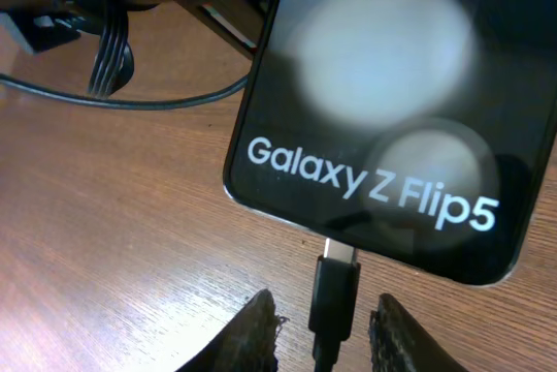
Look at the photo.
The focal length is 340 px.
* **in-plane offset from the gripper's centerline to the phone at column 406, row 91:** Right: 2 cm and up: 6 cm
